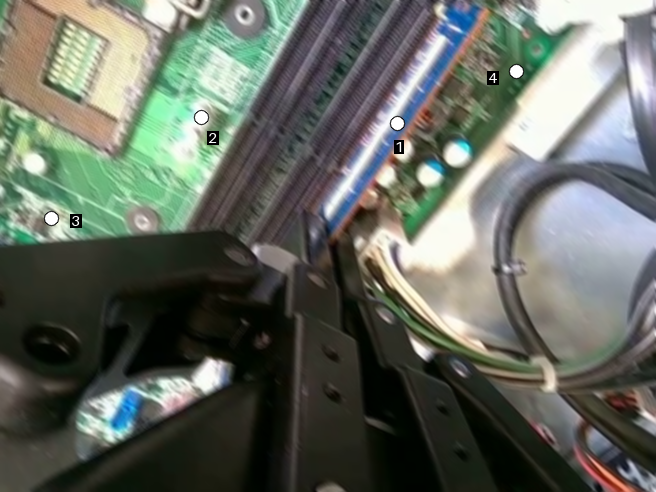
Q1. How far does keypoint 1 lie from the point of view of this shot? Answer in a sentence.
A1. Along the camera's viewing axis, keypoint 1 is 151 millimetres out.

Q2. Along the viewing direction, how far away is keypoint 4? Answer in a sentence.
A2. Keypoint 4 is at a depth of 161 millimetres.

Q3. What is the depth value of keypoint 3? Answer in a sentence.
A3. The camera depth at keypoint 3 is 179 millimetres.

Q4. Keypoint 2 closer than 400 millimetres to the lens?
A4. yes

